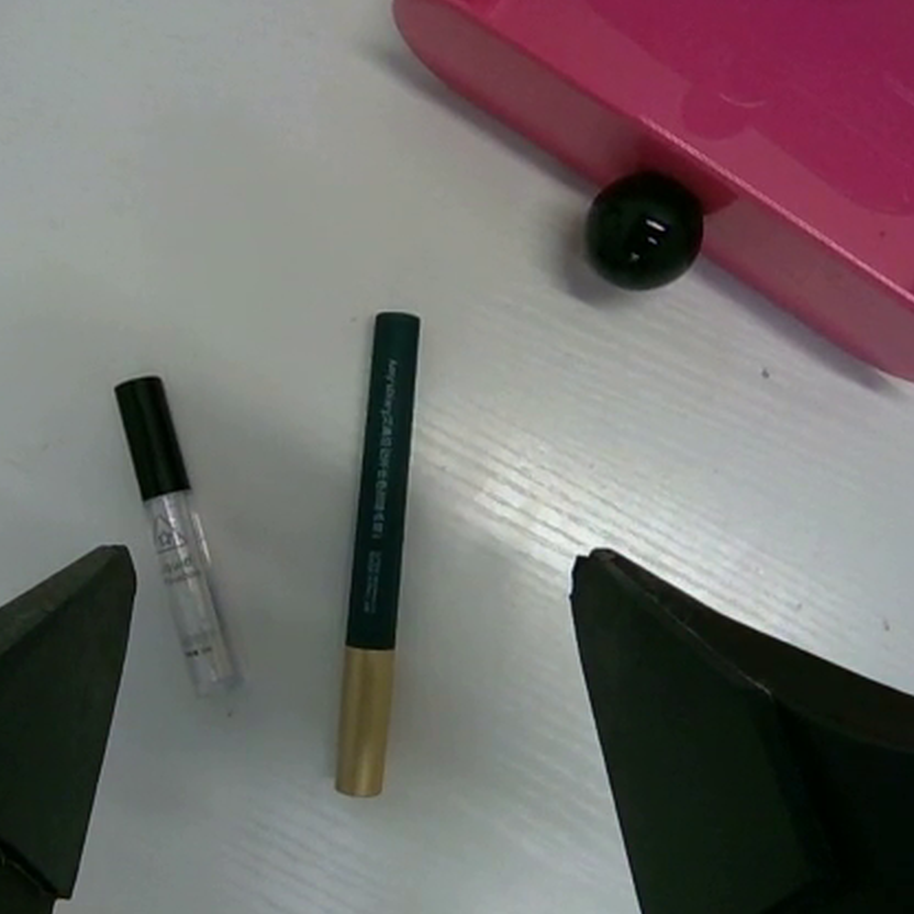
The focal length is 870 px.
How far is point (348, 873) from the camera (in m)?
0.238
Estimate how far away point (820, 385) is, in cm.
24.3
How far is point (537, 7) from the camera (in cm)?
24.9
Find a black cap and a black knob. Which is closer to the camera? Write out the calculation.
Black cap: pixel (159, 462), depth ≈ 23.9 cm
Black knob: pixel (647, 220), depth ≈ 21.5 cm
Depths: 21.5 < 23.9
Closer: black knob
